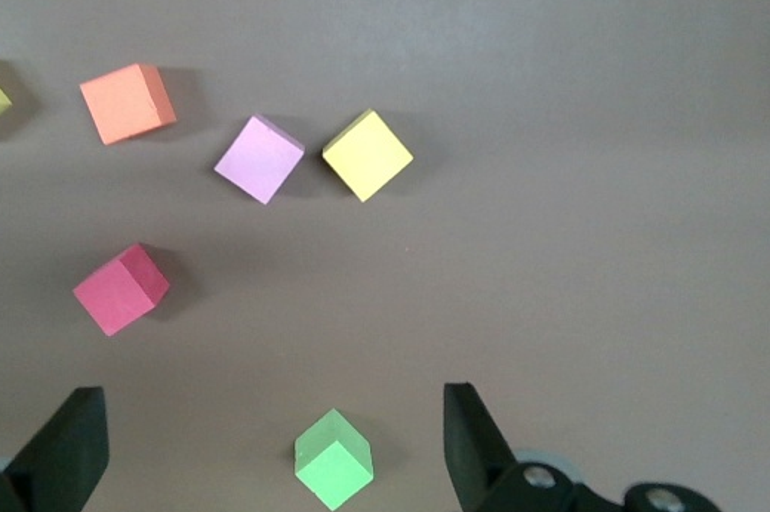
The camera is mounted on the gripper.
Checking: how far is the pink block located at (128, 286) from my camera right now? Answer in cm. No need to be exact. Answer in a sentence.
In this image, the depth of the pink block located at (128, 286) is roughly 55 centimeters.
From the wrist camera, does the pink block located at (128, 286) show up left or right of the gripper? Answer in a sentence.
With respect to the fingers, the pink block located at (128, 286) is located on the left.
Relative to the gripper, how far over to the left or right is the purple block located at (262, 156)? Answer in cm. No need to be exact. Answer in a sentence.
In the left-right direction, the purple block located at (262, 156) is displaced from the claw by 3 centimeters left.
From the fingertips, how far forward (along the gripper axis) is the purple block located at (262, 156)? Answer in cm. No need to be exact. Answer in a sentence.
In the gripper's forward direction, the gap from the tips to the purple block located at (262, 156) measures 38 centimeters.
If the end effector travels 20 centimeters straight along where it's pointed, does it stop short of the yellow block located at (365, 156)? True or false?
True
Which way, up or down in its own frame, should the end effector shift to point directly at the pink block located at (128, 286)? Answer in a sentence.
To aim directly at the pink block located at (128, 286), the end effector must shift, in its own frame, down.
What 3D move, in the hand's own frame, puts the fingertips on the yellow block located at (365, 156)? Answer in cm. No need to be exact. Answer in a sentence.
The hand-frame displacement from the fingertips to the yellow block located at (365, 156) is 6 centimeters right, 4 centimeters up and 38 centimeters forward.
